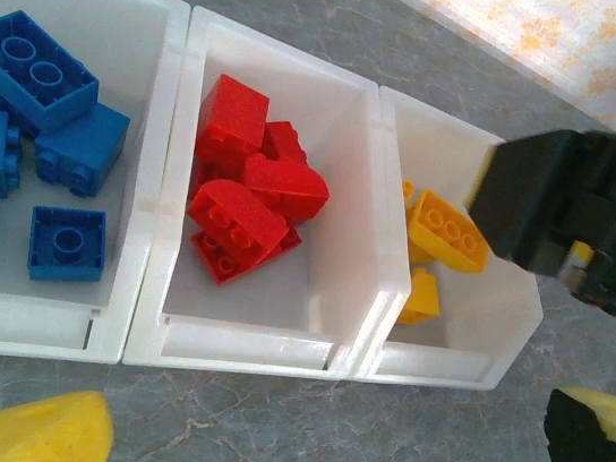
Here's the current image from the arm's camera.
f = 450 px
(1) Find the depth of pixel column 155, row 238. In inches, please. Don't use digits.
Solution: Seven inches.
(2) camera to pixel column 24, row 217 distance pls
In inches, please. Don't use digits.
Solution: Nine inches.
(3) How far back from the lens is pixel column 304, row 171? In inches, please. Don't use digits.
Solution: Ten inches.
